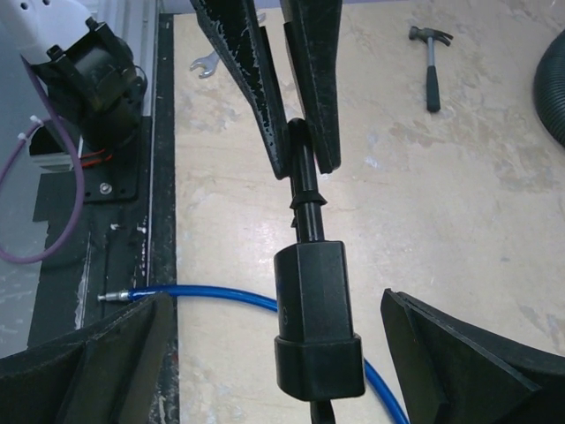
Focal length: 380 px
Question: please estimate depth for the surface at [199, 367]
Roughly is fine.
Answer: Roughly 0.37 meters.

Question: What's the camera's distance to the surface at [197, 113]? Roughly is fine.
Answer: The surface at [197, 113] sits about 0.53 meters away.

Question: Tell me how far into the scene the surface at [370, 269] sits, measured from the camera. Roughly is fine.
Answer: About 0.43 meters.

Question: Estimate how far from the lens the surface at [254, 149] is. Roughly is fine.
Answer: Looks like 0.50 meters.

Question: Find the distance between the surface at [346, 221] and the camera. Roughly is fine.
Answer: 0.45 meters, roughly.

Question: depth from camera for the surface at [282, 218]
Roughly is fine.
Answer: It's roughly 0.45 meters from the lens.

